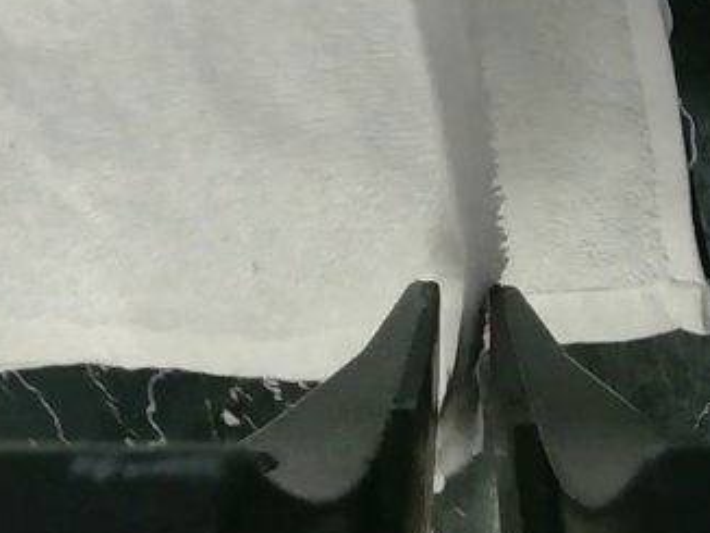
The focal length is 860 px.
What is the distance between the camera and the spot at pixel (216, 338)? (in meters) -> 0.302 m
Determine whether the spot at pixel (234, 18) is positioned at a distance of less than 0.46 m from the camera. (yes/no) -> yes
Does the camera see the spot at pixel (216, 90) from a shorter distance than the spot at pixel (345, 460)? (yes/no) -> no
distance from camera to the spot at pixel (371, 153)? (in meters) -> 0.237 m
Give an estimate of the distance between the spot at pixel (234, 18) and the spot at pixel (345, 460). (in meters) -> 0.185 m
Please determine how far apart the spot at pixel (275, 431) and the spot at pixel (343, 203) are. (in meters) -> 0.163 m
